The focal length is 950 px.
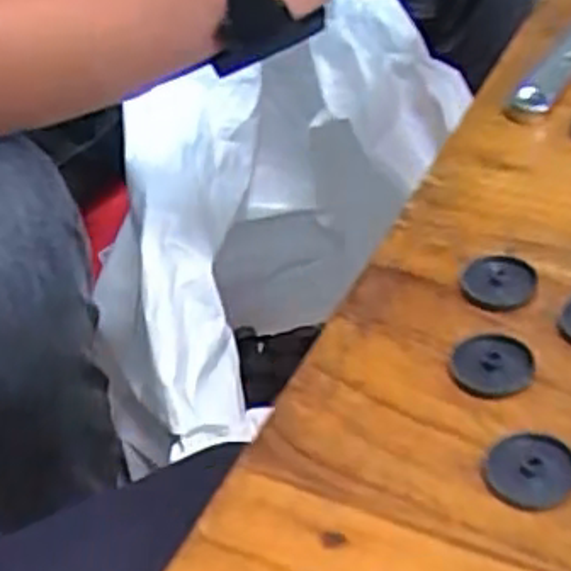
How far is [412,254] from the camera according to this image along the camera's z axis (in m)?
0.434

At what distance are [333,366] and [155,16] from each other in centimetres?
19.3

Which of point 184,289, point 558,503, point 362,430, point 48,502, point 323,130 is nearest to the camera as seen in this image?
point 558,503

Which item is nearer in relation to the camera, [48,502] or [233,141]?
[48,502]

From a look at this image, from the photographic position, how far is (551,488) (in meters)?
0.325

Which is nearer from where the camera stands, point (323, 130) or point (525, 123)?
point (525, 123)

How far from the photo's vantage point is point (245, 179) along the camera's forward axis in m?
0.753

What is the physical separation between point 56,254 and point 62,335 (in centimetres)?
4.4

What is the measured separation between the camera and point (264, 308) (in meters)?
0.991

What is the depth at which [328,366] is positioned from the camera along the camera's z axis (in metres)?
0.382

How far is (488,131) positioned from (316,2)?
0.110m

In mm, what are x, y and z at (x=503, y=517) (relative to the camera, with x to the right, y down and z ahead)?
(75, 80, 319)

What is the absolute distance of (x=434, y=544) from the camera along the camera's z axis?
1.033 ft

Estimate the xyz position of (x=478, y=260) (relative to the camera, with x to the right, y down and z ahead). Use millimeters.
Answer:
(85, -11, 419)

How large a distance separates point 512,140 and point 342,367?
0.609 feet

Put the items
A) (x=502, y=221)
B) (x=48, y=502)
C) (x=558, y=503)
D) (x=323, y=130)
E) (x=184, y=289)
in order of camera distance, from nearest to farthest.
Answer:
(x=558, y=503), (x=502, y=221), (x=48, y=502), (x=184, y=289), (x=323, y=130)

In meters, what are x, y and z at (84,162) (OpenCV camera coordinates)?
(-0.170, -0.103, 0.826)

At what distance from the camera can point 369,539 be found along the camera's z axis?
1.044 ft

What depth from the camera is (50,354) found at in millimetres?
497

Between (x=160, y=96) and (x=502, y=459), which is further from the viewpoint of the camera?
(x=160, y=96)

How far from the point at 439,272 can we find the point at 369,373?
0.230 ft

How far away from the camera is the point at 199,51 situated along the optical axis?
1.621ft

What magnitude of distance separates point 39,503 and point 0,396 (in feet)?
0.284
